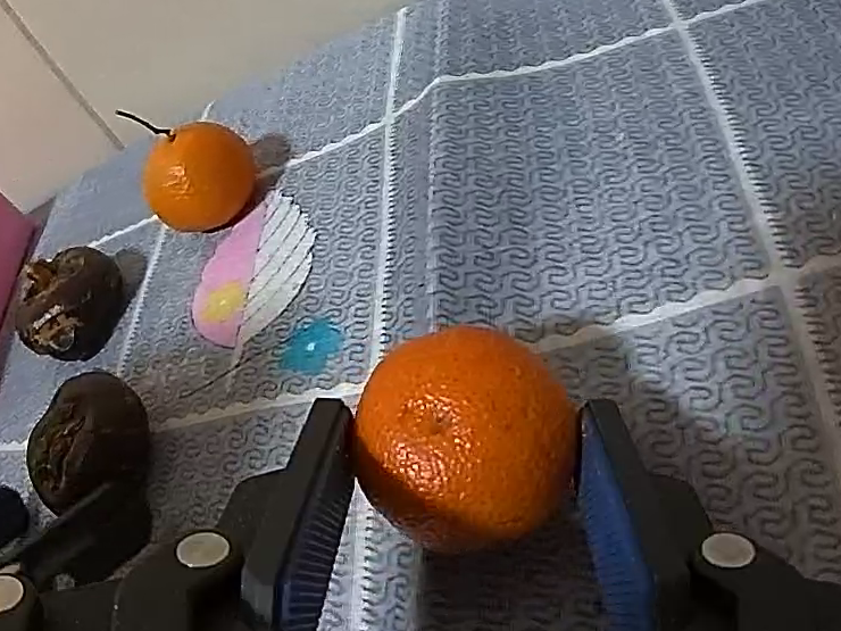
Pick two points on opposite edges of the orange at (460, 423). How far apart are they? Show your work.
True span ≈ 3.6 cm
Edge pixels: (438, 332), (491, 545)
Apparent span = √((491 − 438)² + (545 − 332)²) = 219 px
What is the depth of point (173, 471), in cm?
17.3
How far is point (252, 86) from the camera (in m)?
0.311
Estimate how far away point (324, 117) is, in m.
0.262
